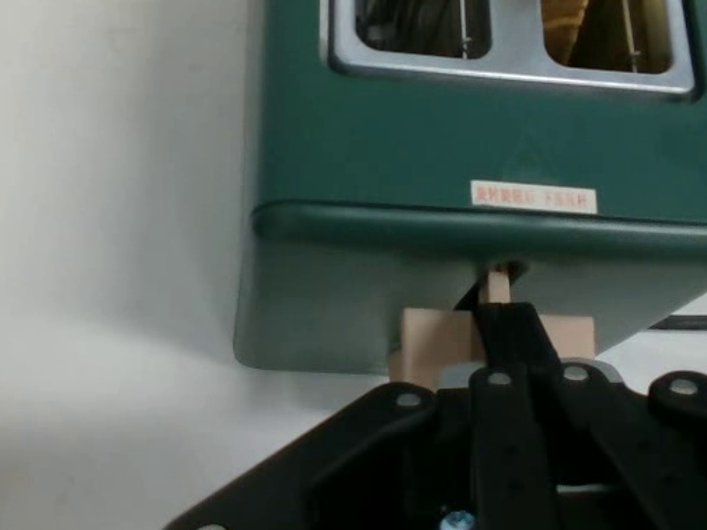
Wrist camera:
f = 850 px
Length of the straight line joining the spot at (692, 154) and the toaster at (507, 142)? Reply in plain English.
Just about 4.5 cm.
From this vantage point, how far off is the spot at (543, 73)? Reply in plain English.
Approximately 20.0 cm.
